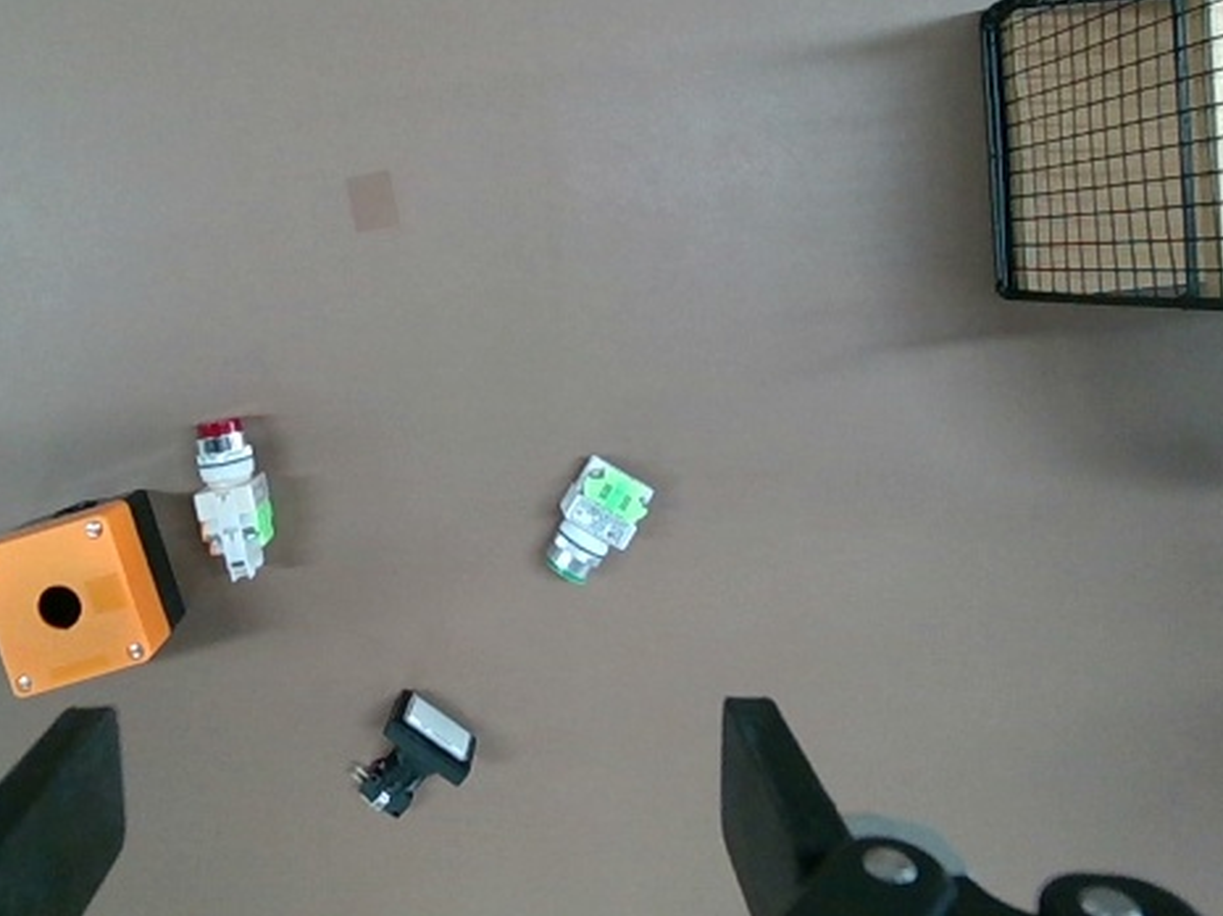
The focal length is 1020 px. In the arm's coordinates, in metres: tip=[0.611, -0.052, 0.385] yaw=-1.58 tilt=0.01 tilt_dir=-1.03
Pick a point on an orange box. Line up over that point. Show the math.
Orange box: pixel (77, 590)
Spot straight below the gripper: (467, 395)
Error right in the picture ≈ -0.192 m
Error up in the picture ≈ -0.084 m
Picture right, in the arm's axes = (cos(yaw), sin(yaw)) = (cos(-1.58), sin(-1.58)) = (-0.009, -1.000)
Picture up, in the arm's axes = (-sin(yaw), cos(yaw)) = (1.000, -0.009)
Move = error right × picture right + error up × picture up = -0.192 × (-0.009, -1.000) + (-0.084) × (1.000, -0.009) = (-0.082, 0.193) m
New position = tip + move = (0.611, -0.052) + (-0.082, 0.193) = (0.529, 0.141) m
Length of the move = √((-0.082)² + 0.193²) = 0.210 m
Lined up before moving (within 0.02 m)? 0.210 ≥ 0.02, so no
